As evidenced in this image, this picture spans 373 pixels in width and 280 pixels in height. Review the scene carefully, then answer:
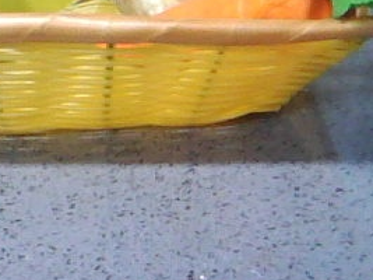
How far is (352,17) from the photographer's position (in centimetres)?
25.5

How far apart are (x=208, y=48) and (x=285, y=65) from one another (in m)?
0.031

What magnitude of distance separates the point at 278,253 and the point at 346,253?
22mm

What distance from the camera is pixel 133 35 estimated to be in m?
0.251

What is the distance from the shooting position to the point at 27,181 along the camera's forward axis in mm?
278

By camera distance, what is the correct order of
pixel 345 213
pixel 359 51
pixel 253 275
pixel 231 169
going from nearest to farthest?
pixel 253 275
pixel 345 213
pixel 231 169
pixel 359 51

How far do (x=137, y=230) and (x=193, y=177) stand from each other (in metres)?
0.042

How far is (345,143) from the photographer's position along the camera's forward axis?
0.305 meters

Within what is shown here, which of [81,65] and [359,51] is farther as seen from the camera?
[359,51]

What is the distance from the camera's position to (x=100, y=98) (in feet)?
0.931

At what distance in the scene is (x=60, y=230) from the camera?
24.8 cm

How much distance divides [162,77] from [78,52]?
0.116ft

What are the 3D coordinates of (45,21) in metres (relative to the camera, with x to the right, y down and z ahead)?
(-0.051, -0.043, 0.249)

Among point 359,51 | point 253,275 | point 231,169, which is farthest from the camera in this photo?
point 359,51

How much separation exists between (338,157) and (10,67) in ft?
0.452

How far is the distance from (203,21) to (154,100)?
0.046m

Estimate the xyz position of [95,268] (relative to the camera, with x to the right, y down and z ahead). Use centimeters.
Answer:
(-3.0, 4.3, 22.9)

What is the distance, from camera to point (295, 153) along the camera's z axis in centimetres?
29.8

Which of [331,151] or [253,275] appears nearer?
[253,275]

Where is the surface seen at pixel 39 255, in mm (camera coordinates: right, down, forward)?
(-51, 40, 235)

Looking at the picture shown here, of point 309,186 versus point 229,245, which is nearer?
point 229,245

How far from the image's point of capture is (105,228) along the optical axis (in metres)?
0.250

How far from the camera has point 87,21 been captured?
0.250 metres
